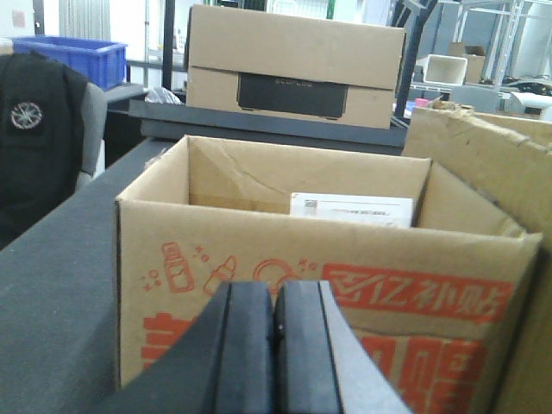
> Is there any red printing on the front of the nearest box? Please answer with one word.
Yes
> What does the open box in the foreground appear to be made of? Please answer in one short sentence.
It appears to be made of brown cardboard.
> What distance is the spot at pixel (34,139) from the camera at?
about 95.4 centimetres
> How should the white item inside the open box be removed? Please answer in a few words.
Grasp it gently and lift upwards.
